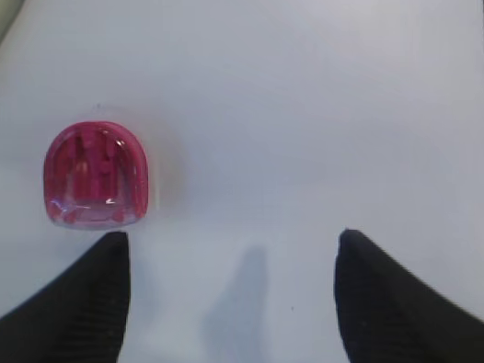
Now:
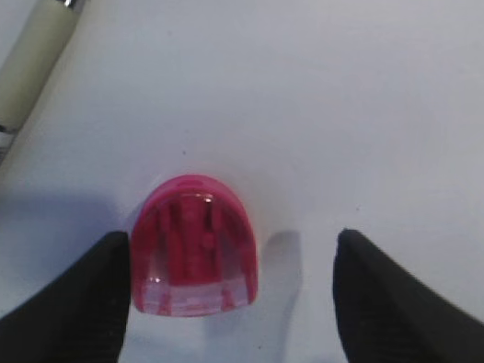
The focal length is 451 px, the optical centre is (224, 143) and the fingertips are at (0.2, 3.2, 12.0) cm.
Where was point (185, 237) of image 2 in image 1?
[87, 163]
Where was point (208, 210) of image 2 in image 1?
[104, 142]
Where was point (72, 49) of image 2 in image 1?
[17, 25]
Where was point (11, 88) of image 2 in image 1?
out of view
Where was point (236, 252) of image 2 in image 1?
[130, 179]
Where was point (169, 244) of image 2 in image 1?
[75, 168]
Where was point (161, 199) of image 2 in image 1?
[69, 131]
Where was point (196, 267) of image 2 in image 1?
[95, 188]
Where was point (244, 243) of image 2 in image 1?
[136, 173]
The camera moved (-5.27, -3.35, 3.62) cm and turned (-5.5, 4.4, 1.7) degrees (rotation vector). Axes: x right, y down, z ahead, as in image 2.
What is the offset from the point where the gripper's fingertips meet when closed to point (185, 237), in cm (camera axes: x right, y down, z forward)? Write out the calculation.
In image 1: (87, 163)
Lens distortion: small
Corrected for the turn = (87, 163) rotated by (5.5, -4.4, -1.7) degrees = (48, 124)
Disparity in x = 48 - 185 = -137 px
Pixels from centre = 48 - 224 = -176 px
Depth = (focal length · move right - pixels from centre · move ahead) / disparity = (451 · (-5.27) - (-176) · 3.62) / (-137) = (-2376.77 - (-637.12)) / (-137) = -1739.65 / (-137) = 12.7 cm
Right of the camera = (x - centre x) · depth / focal length = (185 - 224) · 12.7 / 451 = -1.1 cm
Down from the camera = (y - centre y) · depth / focal length = (237 - 143) · 12.7 / 451 = 2.6 cm
Offset = (right, down, depth) - fingertips = (-1.1, 2.6, 12.7) - (0.2, 3.2, 12.0) = (-1.3, -0.6, 0.7) cm
Is that point where the fingertips would close? maybe
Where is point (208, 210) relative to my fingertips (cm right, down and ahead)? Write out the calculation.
In image 1: (104, 142)
Lens distortion: small
Corrected for the turn = (104, 142) rotated by (5.5, -4.4, -1.7) degrees = (65, 102)
Disparity in x = 65 - 208 = -143 px
Pixels from centre = 65 - 224 = -159 px
Depth = (focal length · move right - pixels from centre · move ahead) / disparity = (451 · (-5.27) - (-159) · 3.62) / (-143) = (-2376.77 - (-575.58)) / (-143) = -1801.19 / (-143) = 12.6 cm
Right of the camera = (x - centre x) · depth / focal length = (208 - 224) · 12.6 / 451 = -0.4 cm
Down from the camera = (y - centre y) · depth / focal length = (210 - 143) · 12.6 / 451 = 1.9 cm
Offset = (right, down, depth) - fingertips = (-0.4, 1.9, 12.6) - (0.2, 3.2, 12.0) = (-0.6, -1.3, 0.6) cm
Is that point where the fingertips would close? maybe
